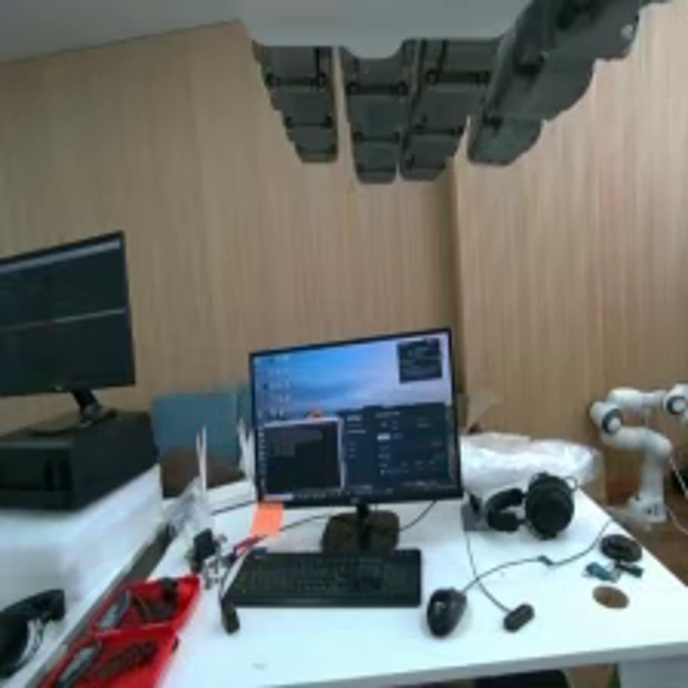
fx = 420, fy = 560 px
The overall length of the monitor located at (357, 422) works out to 0.535 metres.
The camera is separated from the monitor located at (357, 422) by 1.093 metres.
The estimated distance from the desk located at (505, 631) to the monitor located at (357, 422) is 0.485 metres.
